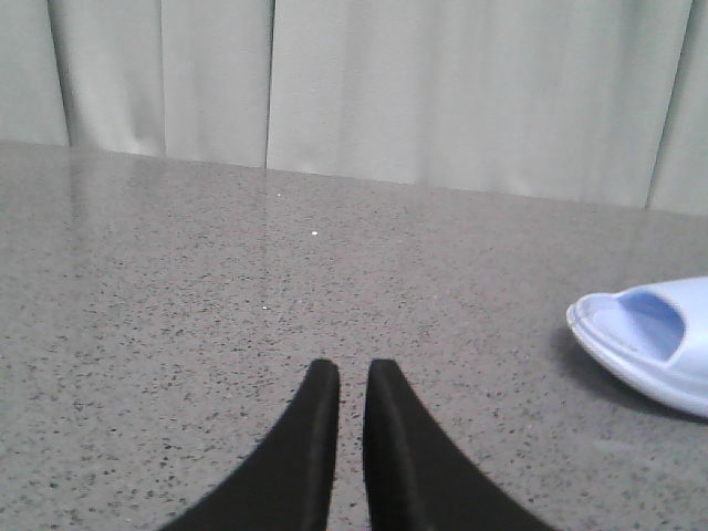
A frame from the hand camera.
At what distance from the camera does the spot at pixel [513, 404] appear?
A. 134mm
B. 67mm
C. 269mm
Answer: C.
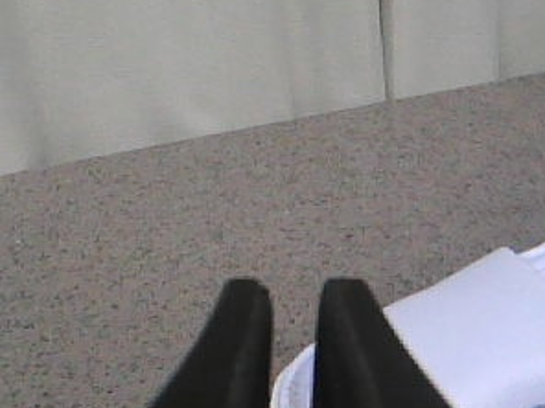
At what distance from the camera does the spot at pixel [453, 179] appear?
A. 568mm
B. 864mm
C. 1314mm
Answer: A.
